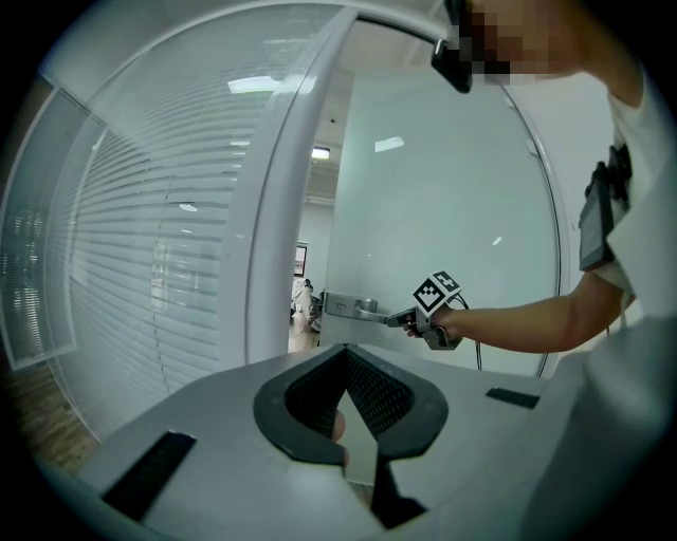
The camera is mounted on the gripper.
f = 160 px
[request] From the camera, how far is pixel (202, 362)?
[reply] 24.7 centimetres
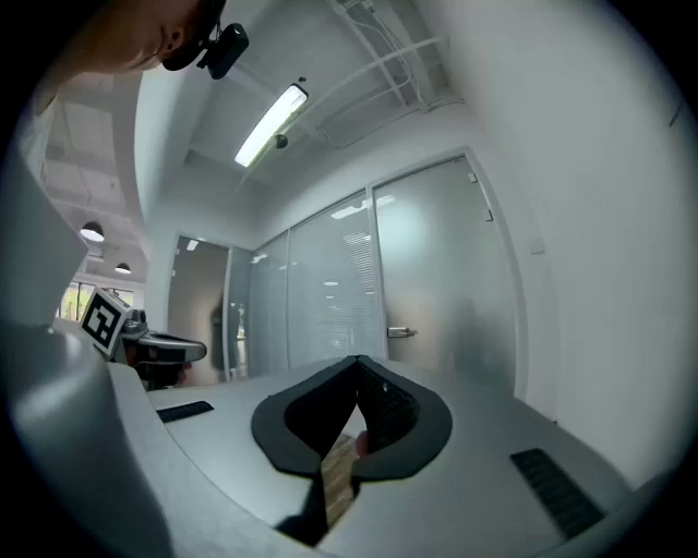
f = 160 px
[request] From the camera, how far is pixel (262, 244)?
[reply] 238.5 centimetres
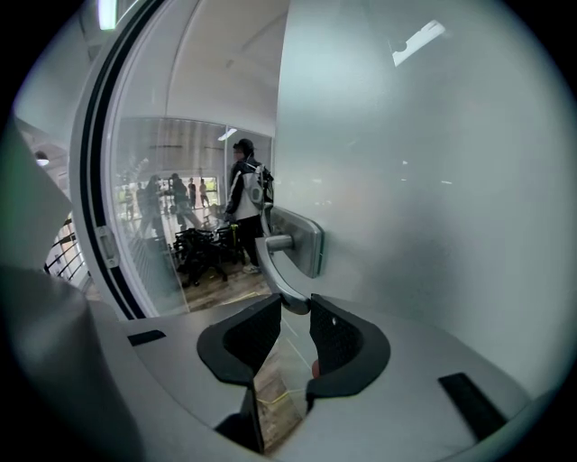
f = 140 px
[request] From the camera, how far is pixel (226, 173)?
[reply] 266.7 centimetres
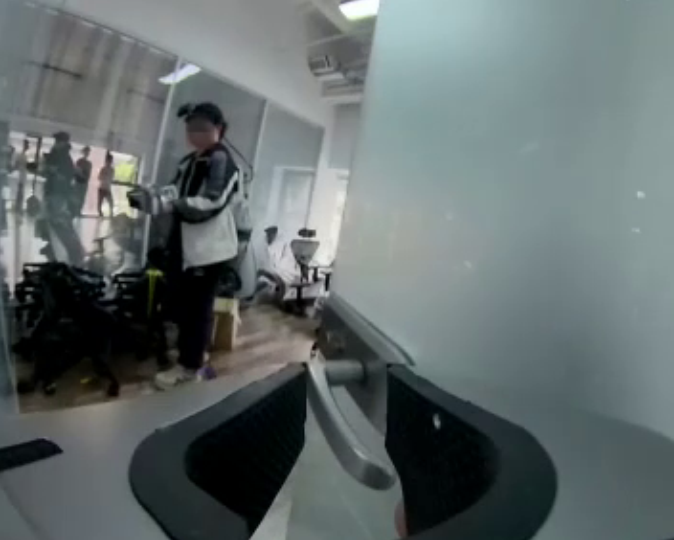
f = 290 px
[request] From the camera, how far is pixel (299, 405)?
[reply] 10.2 centimetres
